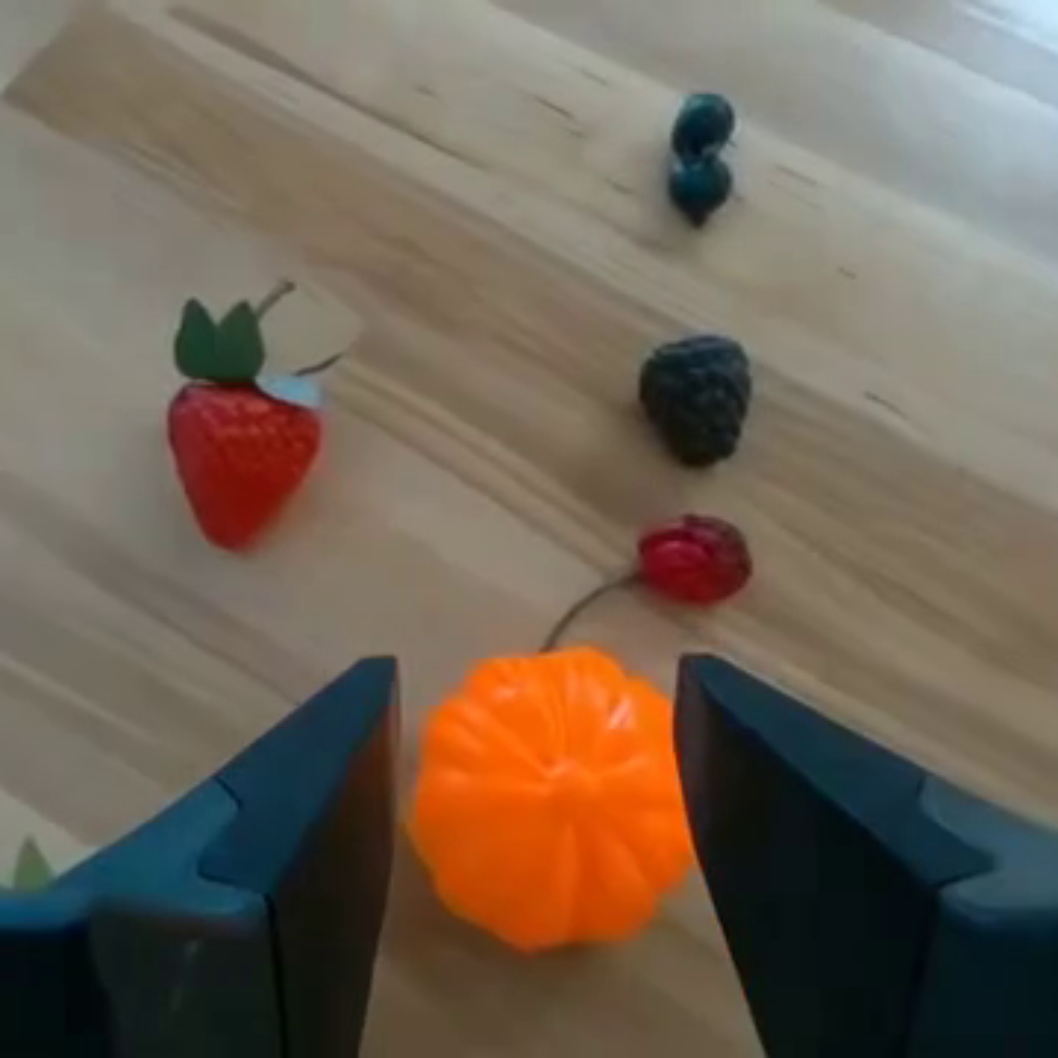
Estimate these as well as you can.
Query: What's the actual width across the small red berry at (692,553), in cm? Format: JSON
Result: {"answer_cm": 2.2}
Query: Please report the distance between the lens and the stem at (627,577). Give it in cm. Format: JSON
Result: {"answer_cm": 20.4}
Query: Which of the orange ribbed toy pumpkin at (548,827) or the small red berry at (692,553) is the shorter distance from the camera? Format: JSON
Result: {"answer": "orange ribbed toy pumpkin"}
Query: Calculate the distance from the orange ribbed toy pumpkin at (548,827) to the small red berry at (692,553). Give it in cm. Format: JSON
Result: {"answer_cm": 6.6}
